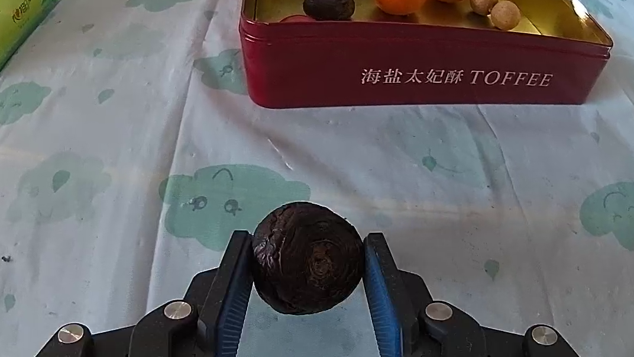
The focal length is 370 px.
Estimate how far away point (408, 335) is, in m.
0.070
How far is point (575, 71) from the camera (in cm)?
17.9
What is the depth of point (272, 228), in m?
0.109
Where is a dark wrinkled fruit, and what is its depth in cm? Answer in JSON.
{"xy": [309, 254], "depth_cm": 10.5}
